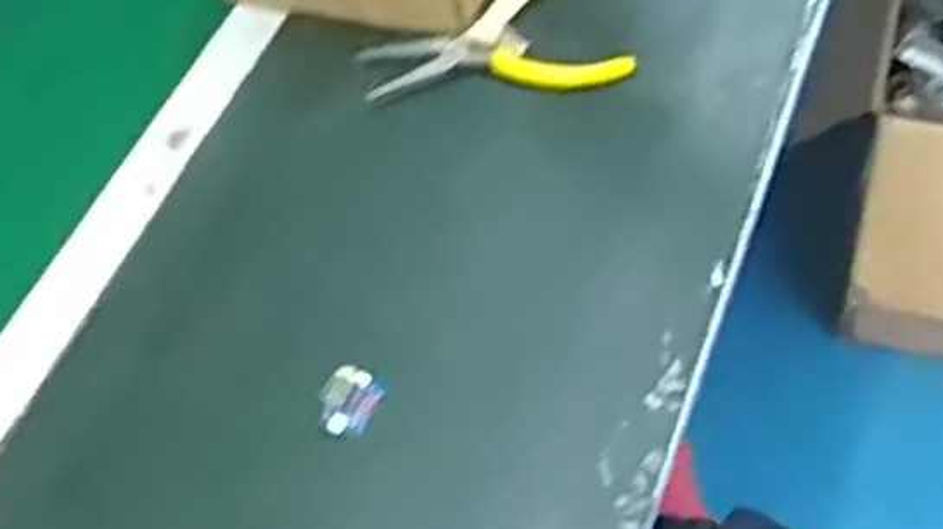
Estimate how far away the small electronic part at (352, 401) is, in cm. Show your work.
Endpoints: (366, 370), (328, 435)
Actual size ≈ 3.6 cm
Size in the image = √((366 − 328)² + (435 − 370)²) = 75 px
Focal length ≈ 1170 px
Depth = focal length × actual size / size in the image = 1170 × 3.6 / 75 = 56.2 cm
